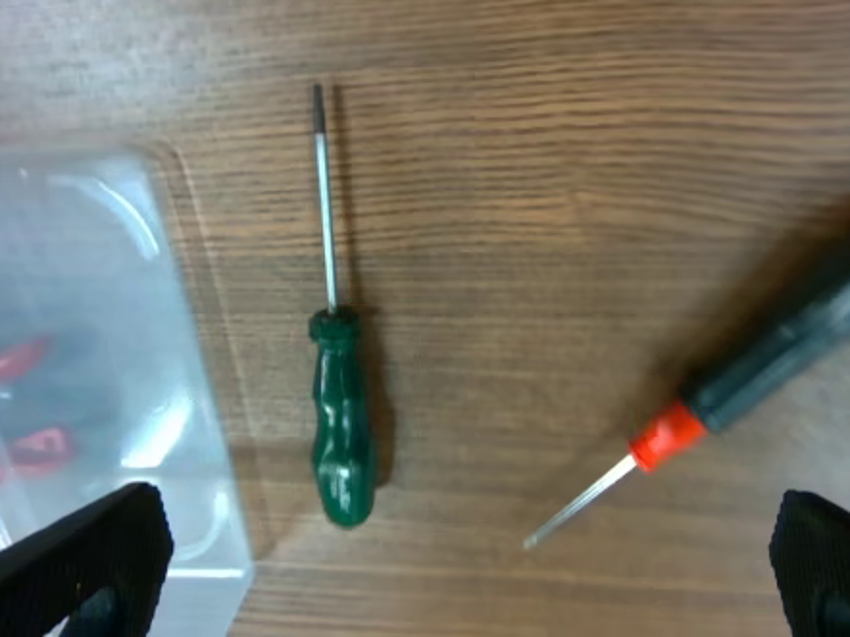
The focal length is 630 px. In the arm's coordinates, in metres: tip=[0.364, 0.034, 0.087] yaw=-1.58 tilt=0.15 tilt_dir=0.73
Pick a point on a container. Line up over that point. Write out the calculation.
Container: at (37, 397)
Going straight down, the gripper lands at: (504, 305)
Offset right in the image ≈ -0.168 m
Offset up in the image ≈ -0.045 m
Image right, in the arm's axes = (cos(yaw), sin(yaw)) = (cos(-1.58), sin(-1.58)) = (-0.009, -1.000)
Image up, in the arm's axes = (-sin(yaw), cos(yaw)) = (1.000, -0.009)
Move = offset right × image right + offset up × image up = -0.168 × (-0.009, -1.000) + (-0.045) × (1.000, -0.009) = (-0.043, 0.168) m
Goal = tip + move = (0.364, 0.034) + (-0.043, 0.168) = (0.321, 0.202) m
Distance to move = √((-0.043)² + 0.168²) = 0.173 m
Already lined up (within 0.02 m)? 0.173 ≥ 0.02, so no
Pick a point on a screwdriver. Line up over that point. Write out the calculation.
Screwdriver: at (345, 451)
Going straight down, the gripper lands at: (504, 305)
Offset right in the image ≈ -0.048 m
Offset up in the image ≈ -0.044 m
Image right, in the arm's axes = (cos(yaw), sin(yaw)) = (cos(-1.58), sin(-1.58)) = (-0.009, -1.000)
Image up, in the arm's axes = (-sin(yaw), cos(yaw)) = (1.000, -0.009)
Move = offset right × image right + offset up × image up = -0.048 × (-0.009, -1.000) + (-0.044) × (1.000, -0.009) = (-0.044, 0.048) m
Goal = tip + move = (0.364, 0.034) + (-0.044, 0.048) = (0.320, 0.082) m
Distance to move = √((-0.044)² + 0.048²) = 0.065 m
Already lined up (within 0.02 m)? 0.065 ≥ 0.02, so no
